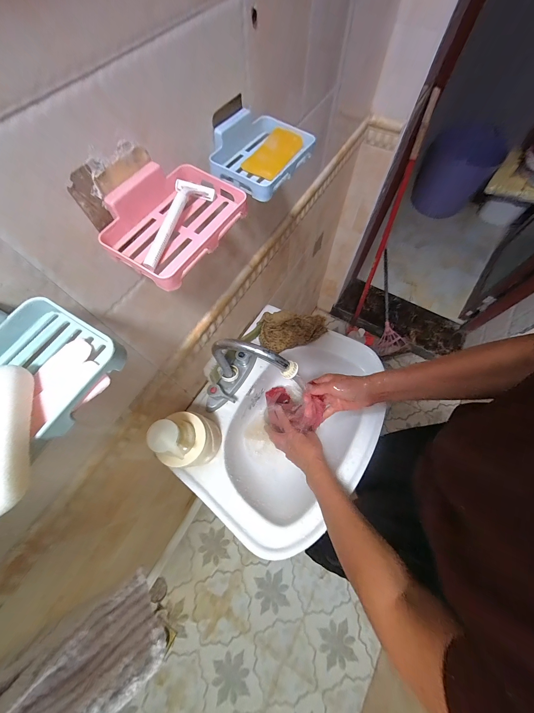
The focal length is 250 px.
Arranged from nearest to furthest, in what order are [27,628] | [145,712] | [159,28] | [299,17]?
[159,28], [299,17], [27,628], [145,712]

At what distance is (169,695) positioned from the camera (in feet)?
2.954

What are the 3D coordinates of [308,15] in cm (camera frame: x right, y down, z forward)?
(5.1, -42.5, 30.8)

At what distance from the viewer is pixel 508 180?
136.8 cm

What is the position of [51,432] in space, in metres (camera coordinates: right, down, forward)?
(-0.139, 0.049, 0.159)

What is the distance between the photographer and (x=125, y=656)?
27.0 centimetres

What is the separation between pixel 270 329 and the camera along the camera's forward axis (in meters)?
0.615

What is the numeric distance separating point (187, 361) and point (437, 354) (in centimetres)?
136.0

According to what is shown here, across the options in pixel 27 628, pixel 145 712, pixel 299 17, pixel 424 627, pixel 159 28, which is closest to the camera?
pixel 159 28

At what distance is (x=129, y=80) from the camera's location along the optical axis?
0.184m

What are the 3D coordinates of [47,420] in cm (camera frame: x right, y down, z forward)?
(-14.5, 4.2, 16.3)

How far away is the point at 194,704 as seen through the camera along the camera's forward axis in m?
0.876

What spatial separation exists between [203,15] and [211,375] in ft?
1.483

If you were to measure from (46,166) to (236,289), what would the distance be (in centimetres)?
33.0

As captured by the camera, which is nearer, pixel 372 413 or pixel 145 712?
pixel 372 413

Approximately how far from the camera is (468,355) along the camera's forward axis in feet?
1.166

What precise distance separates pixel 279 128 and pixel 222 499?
60.9 centimetres

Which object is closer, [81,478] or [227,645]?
[81,478]

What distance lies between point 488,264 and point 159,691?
2636 millimetres

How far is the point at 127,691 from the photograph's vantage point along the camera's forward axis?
0.255m

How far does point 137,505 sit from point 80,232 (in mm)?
608

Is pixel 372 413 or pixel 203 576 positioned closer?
pixel 372 413

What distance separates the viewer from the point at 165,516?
0.811 metres
